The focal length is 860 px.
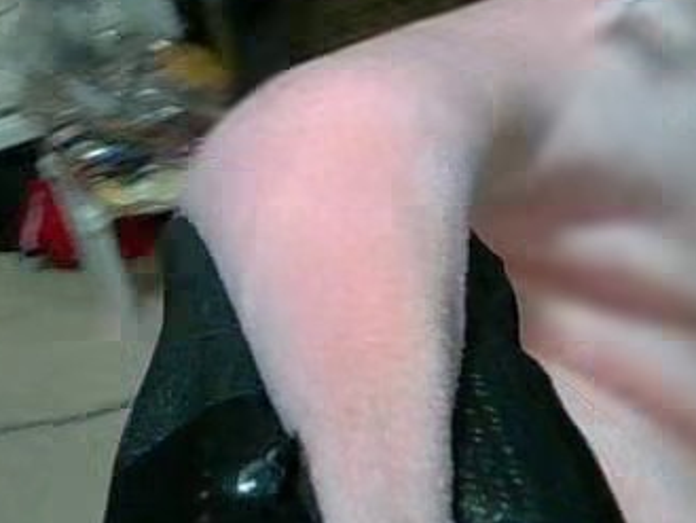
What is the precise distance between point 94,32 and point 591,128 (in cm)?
125.5

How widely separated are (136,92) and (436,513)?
1103 mm

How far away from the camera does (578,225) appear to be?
0.137 meters

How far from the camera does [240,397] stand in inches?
2.47

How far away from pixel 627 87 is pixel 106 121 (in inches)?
41.18

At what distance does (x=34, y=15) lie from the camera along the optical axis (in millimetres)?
1233

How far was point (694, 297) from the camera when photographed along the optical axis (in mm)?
145

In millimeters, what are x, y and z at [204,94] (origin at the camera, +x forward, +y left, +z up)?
(1169, 199, 232)

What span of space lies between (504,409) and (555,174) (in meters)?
0.074

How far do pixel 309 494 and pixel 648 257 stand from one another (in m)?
0.097

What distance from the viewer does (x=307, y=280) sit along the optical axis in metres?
0.065

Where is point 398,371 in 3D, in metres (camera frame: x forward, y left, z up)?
(0.062, -0.003, -0.007)

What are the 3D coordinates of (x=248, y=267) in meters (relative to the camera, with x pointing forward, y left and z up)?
(0.067, 0.008, 0.000)

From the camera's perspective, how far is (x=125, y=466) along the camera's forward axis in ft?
0.209

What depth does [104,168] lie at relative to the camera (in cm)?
116.8

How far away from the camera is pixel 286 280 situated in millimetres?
65

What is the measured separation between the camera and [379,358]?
0.062m
